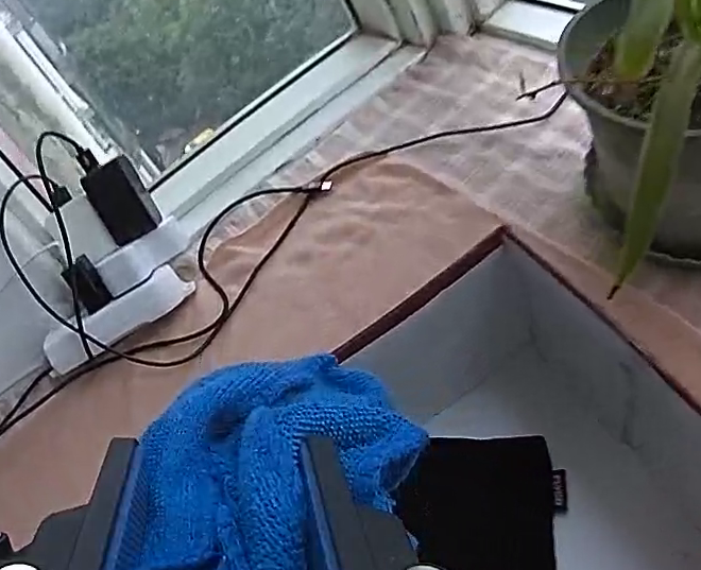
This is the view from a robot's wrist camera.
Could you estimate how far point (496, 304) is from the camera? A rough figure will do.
roughly 34 centimetres
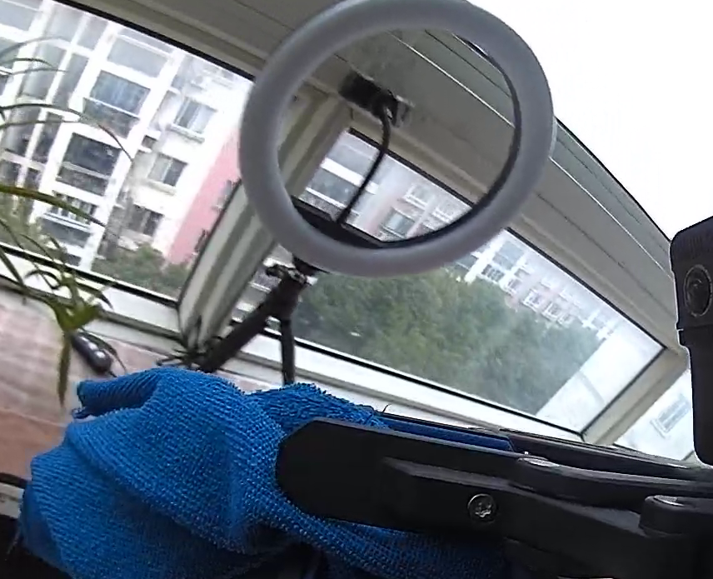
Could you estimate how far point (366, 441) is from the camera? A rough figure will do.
roughly 9 centimetres
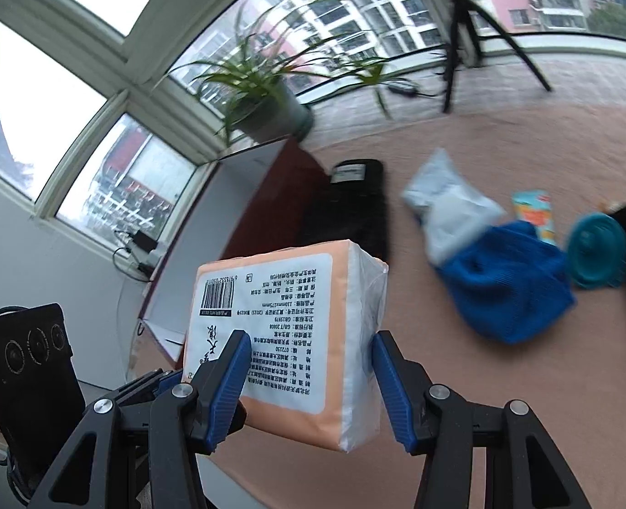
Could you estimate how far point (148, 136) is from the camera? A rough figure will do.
roughly 67 centimetres
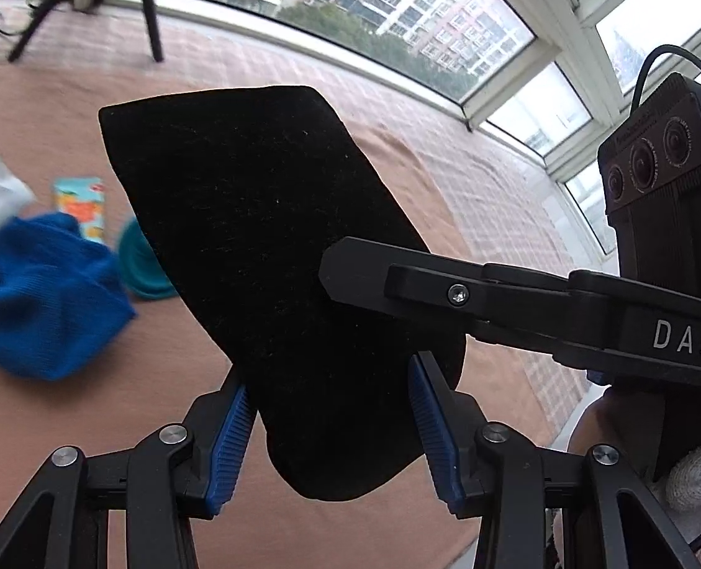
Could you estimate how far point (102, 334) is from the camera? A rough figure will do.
roughly 17 centimetres
